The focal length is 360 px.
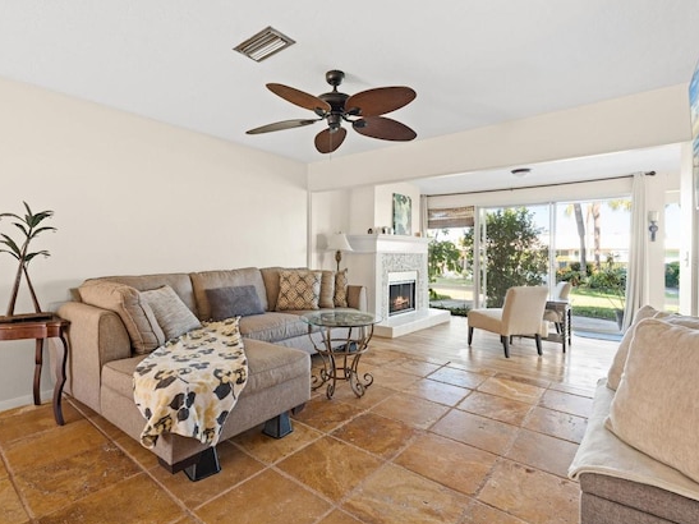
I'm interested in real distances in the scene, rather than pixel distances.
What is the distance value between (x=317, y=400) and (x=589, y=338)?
440 centimetres

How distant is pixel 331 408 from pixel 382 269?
306cm

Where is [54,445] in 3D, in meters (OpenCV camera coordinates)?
(-1.77, 1.10, 2.05)

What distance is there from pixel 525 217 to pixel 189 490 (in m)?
6.46

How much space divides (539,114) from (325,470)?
3393 millimetres

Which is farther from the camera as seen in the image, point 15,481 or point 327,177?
point 327,177

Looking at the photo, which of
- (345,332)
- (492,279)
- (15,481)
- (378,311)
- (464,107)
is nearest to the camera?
(15,481)

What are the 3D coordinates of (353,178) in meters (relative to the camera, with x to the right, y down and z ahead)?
(0.04, -1.08, 4.62)

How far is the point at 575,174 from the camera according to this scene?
17.9 feet

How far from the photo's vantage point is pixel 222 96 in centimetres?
292

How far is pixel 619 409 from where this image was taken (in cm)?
135

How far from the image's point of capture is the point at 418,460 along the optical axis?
2.00 m

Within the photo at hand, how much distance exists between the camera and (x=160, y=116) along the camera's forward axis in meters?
3.34

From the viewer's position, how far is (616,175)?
5.58m

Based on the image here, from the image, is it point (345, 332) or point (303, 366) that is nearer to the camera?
point (303, 366)

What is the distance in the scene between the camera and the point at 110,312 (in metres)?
2.26

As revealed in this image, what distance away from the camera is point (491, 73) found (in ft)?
8.47

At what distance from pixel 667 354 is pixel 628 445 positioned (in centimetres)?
34

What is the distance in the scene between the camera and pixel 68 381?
2.49m

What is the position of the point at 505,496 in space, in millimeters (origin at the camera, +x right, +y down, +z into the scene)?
(735, 1114, 1732)

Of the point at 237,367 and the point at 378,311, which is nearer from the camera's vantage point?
the point at 237,367

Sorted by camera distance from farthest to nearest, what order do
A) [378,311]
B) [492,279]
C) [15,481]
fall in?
[492,279] > [378,311] > [15,481]

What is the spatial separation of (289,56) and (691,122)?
2906mm
